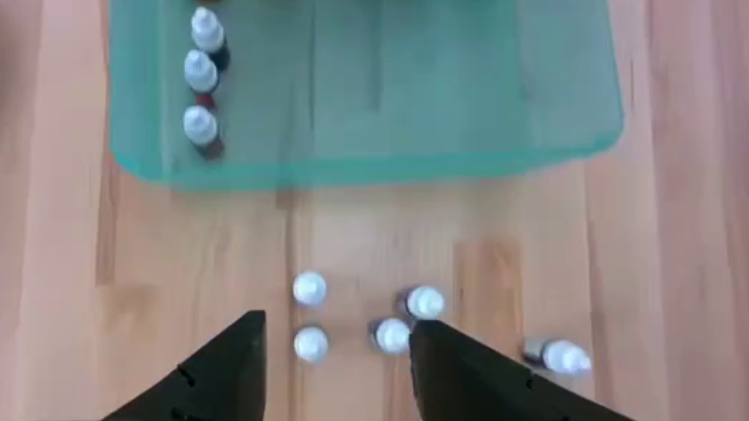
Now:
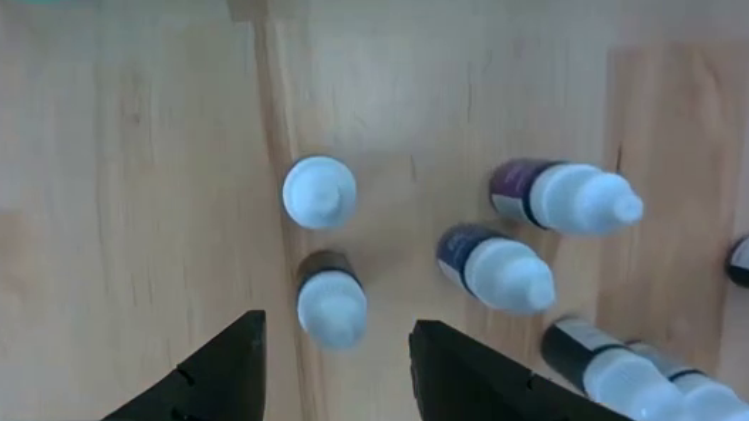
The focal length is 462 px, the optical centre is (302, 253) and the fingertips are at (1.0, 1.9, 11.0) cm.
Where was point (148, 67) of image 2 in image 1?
[234, 227]
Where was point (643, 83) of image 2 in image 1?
[470, 258]
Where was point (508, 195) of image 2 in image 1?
[401, 301]
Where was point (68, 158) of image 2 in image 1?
[187, 265]
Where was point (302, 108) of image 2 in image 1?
[305, 251]
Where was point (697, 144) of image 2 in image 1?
[499, 290]
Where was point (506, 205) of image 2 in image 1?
[401, 306]
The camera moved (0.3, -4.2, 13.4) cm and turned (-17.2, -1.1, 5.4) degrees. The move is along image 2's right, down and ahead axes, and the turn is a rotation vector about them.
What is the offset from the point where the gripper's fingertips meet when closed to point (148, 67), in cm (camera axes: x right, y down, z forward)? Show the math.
Same point in image 1: (234, 227)
Lens distortion: small
With the camera's turn undone = (234, 227) rotated by (17.2, 1.1, -5.4) degrees = (230, 88)
Parallax in x = 230 − 148 = 82 px
Pixels from centre = 230 − 302 = -72 px
Depth = (focal length × move right − pixels from centre × move ahead) / parallax = (462 × 0.3 − (-72) × 13.4) / 82 = (138.6 − (-964.8)) / 82 = 1103.4 / 82 = 13.5 cm
Right of the camera = (x − centre x) × depth / focal length = (148 − 302) × 13.5 / 462 = -4.5 cm
Down from the camera = (y − centre y) × depth / focal length = (67 − 253) × 13.5 / 462 = -5.4 cm
Offset = (right, down, depth) − fingertips = (-4.5, -5.4, 13.5) − (1.0, 1.9, 11.0) = (-5.5, -7.3, 2.5) cm
If I closed now, would that point be between the fingertips? no
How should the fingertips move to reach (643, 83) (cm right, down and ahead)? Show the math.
Same point in image 1: (470, 258)
Lens distortion: small
With the camera's turn undone = (470, 258) rotated by (17.2, 1.1, -5.4) degrees = (482, 97)
Parallax in x = 482 − 643 = -161 px
Pixels from centre = 482 − 302 = 180 px
Depth = (focal length × move right − pixels from centre × move ahead) / parallax = (462 × 0.3 − 180 × 13.4) / (-161) = (138.6 − 2412) / (-161) = -2273.4 / (-161) = 14.1 cm
Right of the camera ≈ 10.6 cm
Down from the camera ≈ -5.3 cm
Offset = (right, down, depth) − fingertips = (10.6, -5.3, 14.1) − (1.0, 1.9, 11.0) = (9.6, -7.2, 3.1) cm
If I closed now, would that point be between the fingertips? no
